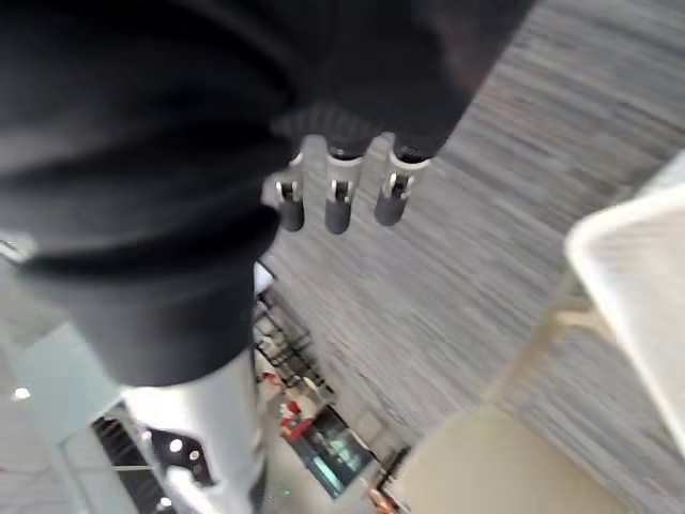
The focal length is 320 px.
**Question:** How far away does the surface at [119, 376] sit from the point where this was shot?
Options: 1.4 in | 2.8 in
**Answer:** 2.8 in

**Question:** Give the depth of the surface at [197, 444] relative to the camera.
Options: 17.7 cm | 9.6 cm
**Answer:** 9.6 cm

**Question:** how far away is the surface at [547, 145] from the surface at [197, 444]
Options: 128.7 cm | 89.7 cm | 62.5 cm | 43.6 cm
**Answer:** 89.7 cm

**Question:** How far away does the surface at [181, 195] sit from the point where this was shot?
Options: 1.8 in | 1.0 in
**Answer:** 1.8 in

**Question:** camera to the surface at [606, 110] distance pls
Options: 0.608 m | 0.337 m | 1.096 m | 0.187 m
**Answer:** 0.608 m

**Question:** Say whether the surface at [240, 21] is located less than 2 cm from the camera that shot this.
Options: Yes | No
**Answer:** No

